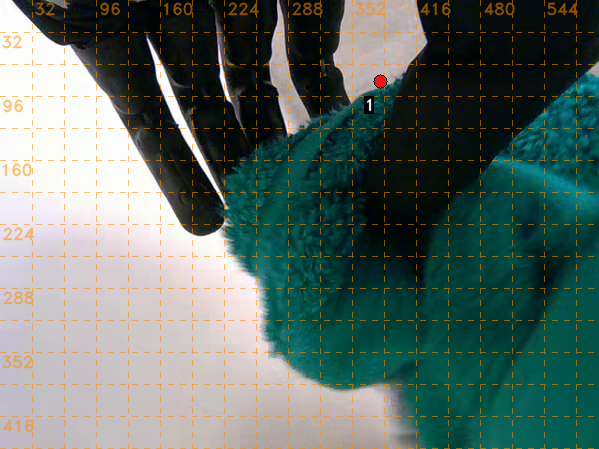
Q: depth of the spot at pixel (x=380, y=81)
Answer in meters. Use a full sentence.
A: From where the picture was taken, the spot at pixel (x=380, y=81) is about 0.515m away.
